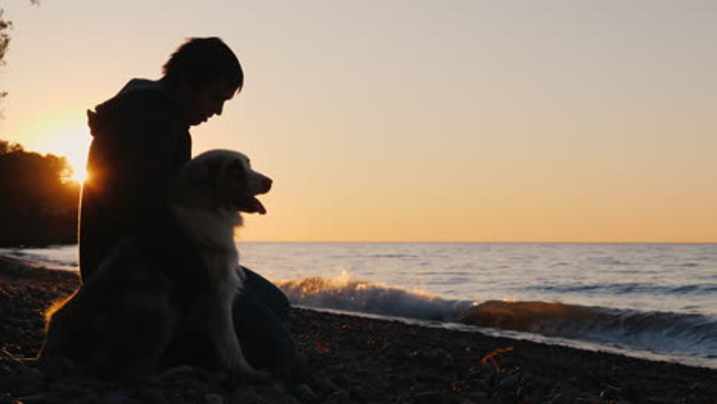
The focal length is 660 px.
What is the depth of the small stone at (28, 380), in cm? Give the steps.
Edge pixels: (14, 381), (43, 381)
True size ~ 15.4 cm
Size in the image = 43 - 14 = 29 px
Distance = focal length * true size / size in the image = 660 * 15.4 / 29 = 350.5 cm
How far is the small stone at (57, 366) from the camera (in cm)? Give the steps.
Edge pixels: (39, 365), (75, 368)
True size ~ 19.8 cm
Size in the image = sqrt((75 - 39)**2 + (368 - 365)**2) = 36 px
Distance = focal length * true size / size in the image = 660 * 19.8 / 36 = 363.0 cm
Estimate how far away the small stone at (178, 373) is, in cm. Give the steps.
Edge pixels: (157, 377), (194, 368)
True size ~ 22.5 cm
Size in the image = sqrt((194 - 157)**2 + (377 - 368)**2) = 38 px
Distance = focal length * true size / size in the image = 660 * 22.5 / 38 = 390.8 cm
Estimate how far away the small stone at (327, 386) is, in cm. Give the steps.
Edge pixels: (315, 380), (339, 391)
True size ~ 18.2 cm
Size in the image = sqrt((339 - 315)**2 + (391 - 380)**2) = 26 px
Distance = focal length * true size / size in the image = 660 * 18.2 / 26 = 462.0 cm
